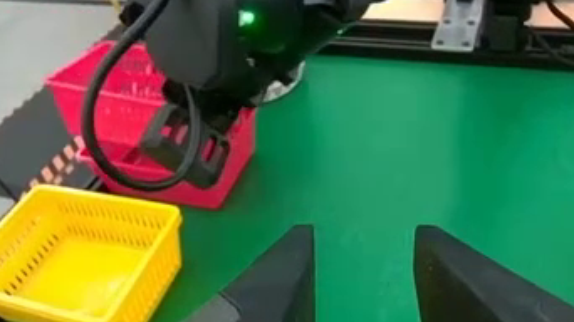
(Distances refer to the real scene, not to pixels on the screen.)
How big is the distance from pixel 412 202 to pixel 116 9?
9.048 feet

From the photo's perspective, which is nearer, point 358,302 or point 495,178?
point 358,302

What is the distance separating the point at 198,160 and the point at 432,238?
25.8 centimetres

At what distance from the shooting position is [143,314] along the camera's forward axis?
42.0 centimetres

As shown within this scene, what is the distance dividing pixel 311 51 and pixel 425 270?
0.259 meters

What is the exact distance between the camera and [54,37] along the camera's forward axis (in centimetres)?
284.7

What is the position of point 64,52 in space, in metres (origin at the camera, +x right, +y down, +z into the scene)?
(-1.080, -0.528, 2.700)

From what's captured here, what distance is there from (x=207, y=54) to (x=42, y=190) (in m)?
0.292

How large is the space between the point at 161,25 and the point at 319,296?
0.248 meters

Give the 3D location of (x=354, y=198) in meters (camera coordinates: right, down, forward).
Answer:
(0.064, 0.035, 0.507)

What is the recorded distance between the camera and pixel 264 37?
276 mm

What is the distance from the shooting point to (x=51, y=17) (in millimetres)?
3059

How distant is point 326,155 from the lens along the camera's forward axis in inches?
22.17

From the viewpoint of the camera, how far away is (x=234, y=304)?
0.238 feet

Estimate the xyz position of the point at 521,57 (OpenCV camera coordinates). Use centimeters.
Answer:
(27.5, -12.1, 62.2)

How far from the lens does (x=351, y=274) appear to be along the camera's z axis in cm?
44.3

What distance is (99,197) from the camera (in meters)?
0.469

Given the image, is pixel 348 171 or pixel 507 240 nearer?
pixel 507 240

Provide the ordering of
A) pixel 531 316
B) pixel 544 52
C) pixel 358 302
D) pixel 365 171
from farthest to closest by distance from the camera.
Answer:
pixel 544 52
pixel 365 171
pixel 358 302
pixel 531 316

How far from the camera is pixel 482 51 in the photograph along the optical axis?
0.638 meters

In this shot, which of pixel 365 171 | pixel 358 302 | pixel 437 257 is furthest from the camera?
pixel 365 171

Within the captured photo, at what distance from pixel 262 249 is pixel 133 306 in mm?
123

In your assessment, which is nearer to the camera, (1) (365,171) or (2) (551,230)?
(2) (551,230)
